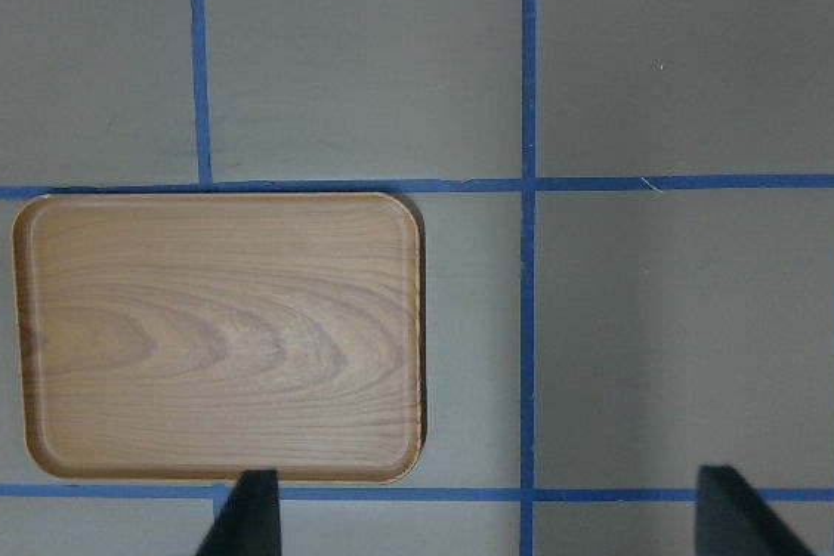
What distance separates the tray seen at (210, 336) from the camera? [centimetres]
About 53.2 centimetres
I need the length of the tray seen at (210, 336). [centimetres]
About 31.3 centimetres
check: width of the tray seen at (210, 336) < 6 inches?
No
